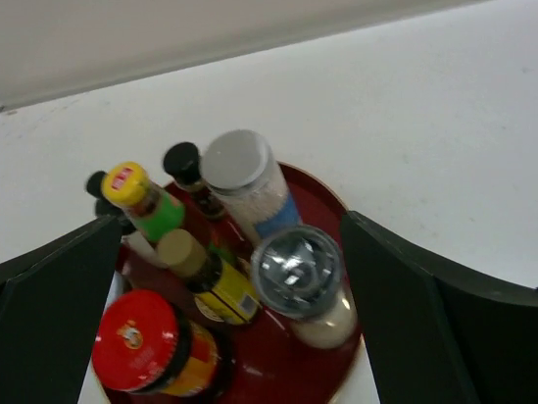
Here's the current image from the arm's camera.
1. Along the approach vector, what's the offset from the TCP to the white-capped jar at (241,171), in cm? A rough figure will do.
Close to 11 cm.
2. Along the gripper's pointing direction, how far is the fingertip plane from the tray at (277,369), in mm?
The tray at (277,369) is 6 mm ahead.
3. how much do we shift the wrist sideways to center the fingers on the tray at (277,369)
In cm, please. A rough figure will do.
4 cm right or so.
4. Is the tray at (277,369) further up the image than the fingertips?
No.
